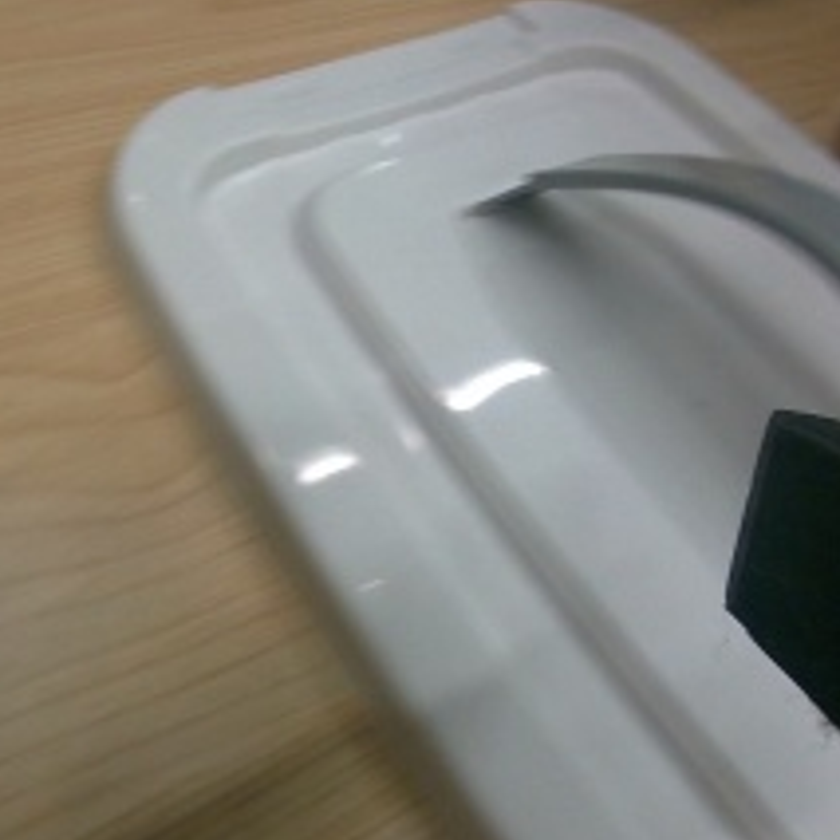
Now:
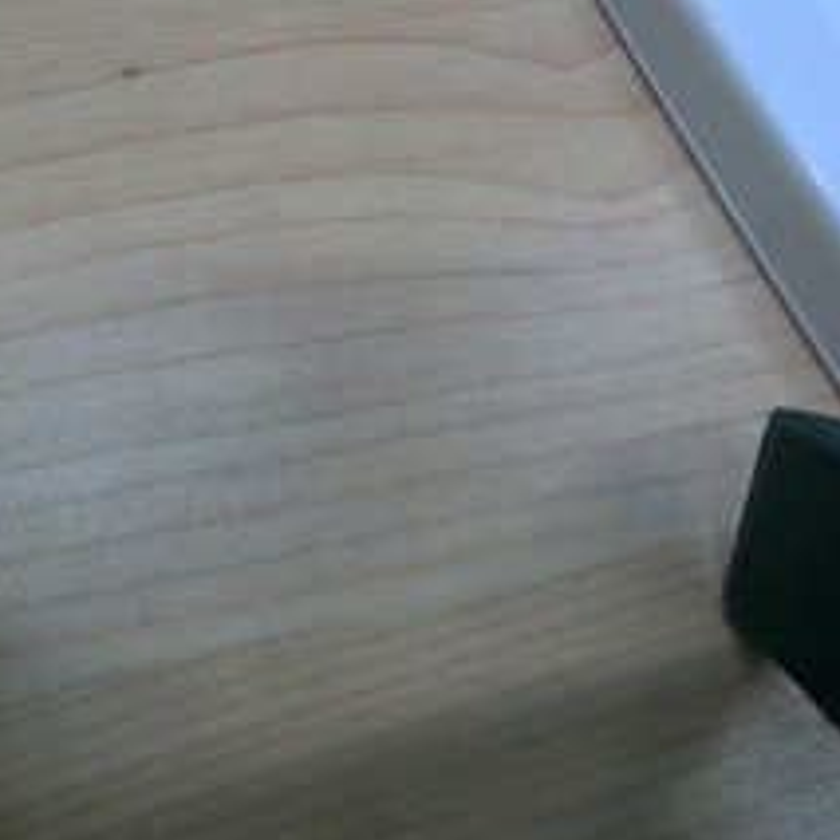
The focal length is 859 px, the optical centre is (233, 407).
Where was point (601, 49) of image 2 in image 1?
[141, 360]
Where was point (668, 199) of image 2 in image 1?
[192, 485]
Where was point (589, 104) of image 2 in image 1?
[132, 410]
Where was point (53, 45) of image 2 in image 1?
out of view
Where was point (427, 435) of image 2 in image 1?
[4, 725]
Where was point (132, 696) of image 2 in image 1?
out of view
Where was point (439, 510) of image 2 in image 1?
[14, 788]
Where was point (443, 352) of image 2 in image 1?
[17, 649]
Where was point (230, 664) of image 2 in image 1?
out of view
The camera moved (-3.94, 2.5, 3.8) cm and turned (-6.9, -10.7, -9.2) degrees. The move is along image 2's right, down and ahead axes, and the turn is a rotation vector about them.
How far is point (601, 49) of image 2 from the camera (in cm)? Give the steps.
In image 1: (141, 360)
Lens distortion: small
Without the rotation = (141, 360) rotated by (6.9, 10.7, 9.2) degrees = (318, 254)
Shift in x = 318 - 601 = -283 px
Pixels from centre = 318 - 233 = 85 px
Depth = (focal length * move right - pixels from centre * move ahead) / shift = (859 * (-3.94) - 85 * 3.8) / (-283) = (-3384.46 - 323) / (-283) = -3707.46 / (-283) = 13.1 cm
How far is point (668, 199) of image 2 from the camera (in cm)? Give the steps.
In image 1: (192, 485)
Lens distortion: small
Without the rotation = (192, 485) rotated by (6.9, 10.7, 9.2) degrees = (349, 387)
Shift in x = 349 - 668 = -319 px
Pixels from centre = 349 - 233 = 116 px
Depth = (focal length * move right - pixels from centre * move ahead) / shift = (859 * (-3.94) - 116 * 3.8) / (-319) = (-3384.46 - 440.8) / (-319) = -3825.26 / (-319) = 12.0 cm
